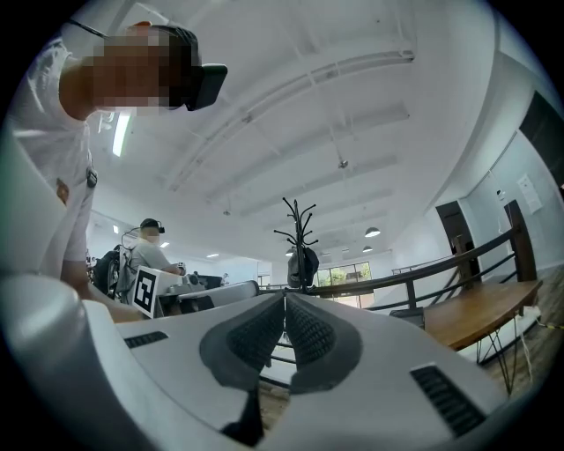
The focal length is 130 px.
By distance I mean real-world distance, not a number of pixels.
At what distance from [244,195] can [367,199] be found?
5.055m

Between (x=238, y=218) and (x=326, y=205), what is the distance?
401.1 centimetres

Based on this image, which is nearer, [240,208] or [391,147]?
[391,147]

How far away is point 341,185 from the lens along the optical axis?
450.8 centimetres

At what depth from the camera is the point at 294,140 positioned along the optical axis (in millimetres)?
2950

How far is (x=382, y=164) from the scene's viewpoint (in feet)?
11.446

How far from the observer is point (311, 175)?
410.6 cm

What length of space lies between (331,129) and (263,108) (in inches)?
61.69

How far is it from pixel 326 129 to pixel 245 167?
2417mm

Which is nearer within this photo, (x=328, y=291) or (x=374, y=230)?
(x=328, y=291)

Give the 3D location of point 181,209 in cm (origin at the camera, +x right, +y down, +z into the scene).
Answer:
(-403.4, -77.6, 459.1)

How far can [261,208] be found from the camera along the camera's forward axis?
5.481m

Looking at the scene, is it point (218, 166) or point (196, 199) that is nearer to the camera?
point (218, 166)

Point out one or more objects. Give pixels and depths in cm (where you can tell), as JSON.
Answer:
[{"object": "coat stand", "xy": [299, 239], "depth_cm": 117.2}, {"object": "black railing", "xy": [458, 265]}, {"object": "wooden table", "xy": [480, 313]}]

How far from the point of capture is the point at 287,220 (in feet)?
21.194

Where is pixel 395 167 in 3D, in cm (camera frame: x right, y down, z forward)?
(387.5, -209.1, 354.7)

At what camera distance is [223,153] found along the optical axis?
3082mm

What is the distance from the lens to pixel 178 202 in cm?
423.3
